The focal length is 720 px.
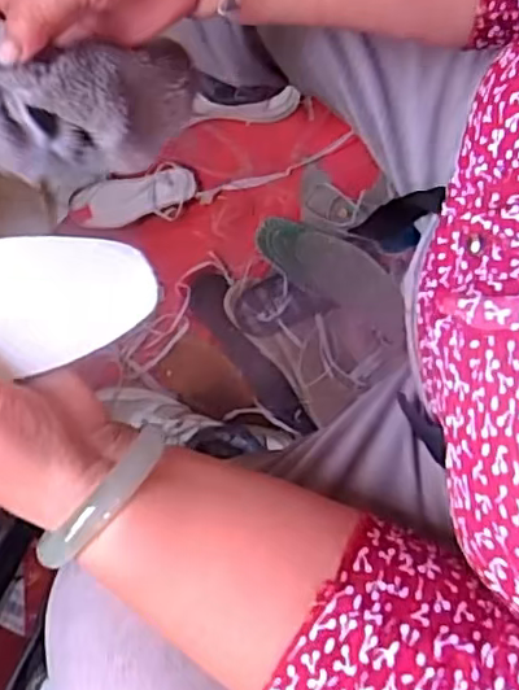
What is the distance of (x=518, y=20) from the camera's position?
36.7 cm

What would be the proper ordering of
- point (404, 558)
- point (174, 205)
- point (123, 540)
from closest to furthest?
point (123, 540) < point (404, 558) < point (174, 205)

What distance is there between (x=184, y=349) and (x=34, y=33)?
0.560 m

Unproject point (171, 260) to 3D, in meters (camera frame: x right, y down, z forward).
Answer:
(-0.102, -0.099, 0.825)

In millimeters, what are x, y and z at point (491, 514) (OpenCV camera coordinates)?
(92, 65, 321)

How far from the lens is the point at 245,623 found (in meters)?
0.328

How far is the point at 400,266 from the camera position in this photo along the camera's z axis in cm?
84.5

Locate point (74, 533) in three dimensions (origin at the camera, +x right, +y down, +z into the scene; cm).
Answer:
(-8.0, 7.8, 32.3)

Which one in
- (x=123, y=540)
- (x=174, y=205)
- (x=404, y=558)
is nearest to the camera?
(x=123, y=540)

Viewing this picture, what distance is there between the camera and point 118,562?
1.049ft

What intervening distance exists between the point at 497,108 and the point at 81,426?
23.7 cm

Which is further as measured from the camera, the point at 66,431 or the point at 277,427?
the point at 277,427

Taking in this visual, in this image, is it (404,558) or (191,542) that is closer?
(191,542)

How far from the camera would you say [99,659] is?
0.374m

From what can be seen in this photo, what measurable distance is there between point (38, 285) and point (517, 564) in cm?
24.1

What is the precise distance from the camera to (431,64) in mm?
454

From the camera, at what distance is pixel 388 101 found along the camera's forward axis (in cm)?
47.5

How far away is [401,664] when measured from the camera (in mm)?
333

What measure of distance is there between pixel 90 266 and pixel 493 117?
8.17 inches

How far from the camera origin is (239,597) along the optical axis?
326mm

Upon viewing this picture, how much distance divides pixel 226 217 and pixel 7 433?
0.576 metres

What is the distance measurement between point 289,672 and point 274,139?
0.652 m

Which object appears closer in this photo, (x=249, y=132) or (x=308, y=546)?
(x=308, y=546)
